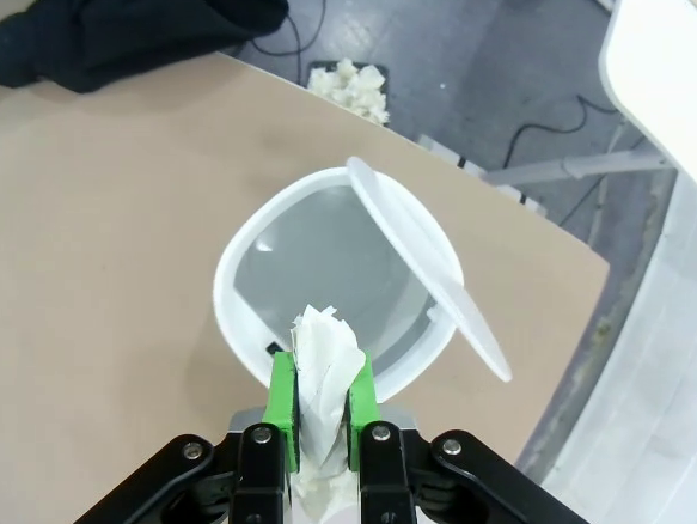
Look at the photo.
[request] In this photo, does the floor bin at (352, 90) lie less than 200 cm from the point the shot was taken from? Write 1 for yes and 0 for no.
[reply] 1
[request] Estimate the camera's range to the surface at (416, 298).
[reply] 31 cm.
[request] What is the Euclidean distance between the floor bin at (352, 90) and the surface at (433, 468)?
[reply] Estimated: 110 cm.
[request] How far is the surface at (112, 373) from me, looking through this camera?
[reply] Depth: 35 cm.
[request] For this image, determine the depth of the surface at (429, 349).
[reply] 26 cm or so.
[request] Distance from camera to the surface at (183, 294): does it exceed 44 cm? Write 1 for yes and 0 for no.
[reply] 0
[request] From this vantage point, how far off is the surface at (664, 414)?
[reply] Looks like 106 cm.
